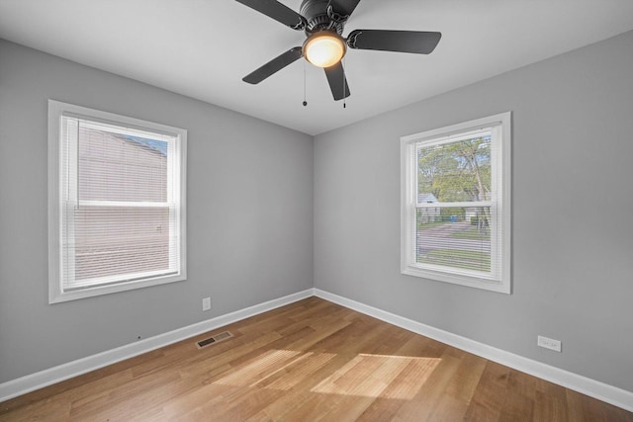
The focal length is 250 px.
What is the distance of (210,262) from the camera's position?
114 inches

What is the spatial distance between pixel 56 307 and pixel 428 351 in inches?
129

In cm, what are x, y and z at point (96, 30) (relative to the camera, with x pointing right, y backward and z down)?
(-154, -175, -127)

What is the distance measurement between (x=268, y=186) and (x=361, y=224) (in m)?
1.39

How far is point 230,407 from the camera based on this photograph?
5.76ft

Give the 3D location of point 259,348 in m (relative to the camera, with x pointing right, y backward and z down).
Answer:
(-0.57, -2.51, 1.38)

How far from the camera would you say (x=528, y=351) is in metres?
2.13

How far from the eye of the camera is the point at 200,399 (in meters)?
1.83

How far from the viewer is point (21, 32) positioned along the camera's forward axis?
1.76 metres

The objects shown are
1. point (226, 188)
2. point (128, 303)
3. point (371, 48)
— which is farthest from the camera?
point (226, 188)

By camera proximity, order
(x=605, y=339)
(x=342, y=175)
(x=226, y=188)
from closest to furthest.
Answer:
(x=605, y=339), (x=226, y=188), (x=342, y=175)

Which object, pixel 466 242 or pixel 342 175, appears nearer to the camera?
pixel 466 242

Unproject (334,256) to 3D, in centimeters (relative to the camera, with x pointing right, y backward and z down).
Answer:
(28, -377, 69)

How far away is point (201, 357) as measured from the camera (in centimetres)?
236

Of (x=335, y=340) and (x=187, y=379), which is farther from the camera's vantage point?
(x=335, y=340)

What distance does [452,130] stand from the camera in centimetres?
258

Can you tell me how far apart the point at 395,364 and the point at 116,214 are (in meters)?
2.90

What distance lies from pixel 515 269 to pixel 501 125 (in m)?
1.31

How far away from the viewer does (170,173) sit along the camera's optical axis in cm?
268

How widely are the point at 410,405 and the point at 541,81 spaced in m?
2.77

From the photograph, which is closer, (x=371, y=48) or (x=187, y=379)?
(x=371, y=48)

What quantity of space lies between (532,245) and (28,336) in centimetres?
409

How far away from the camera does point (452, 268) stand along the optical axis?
8.70 feet
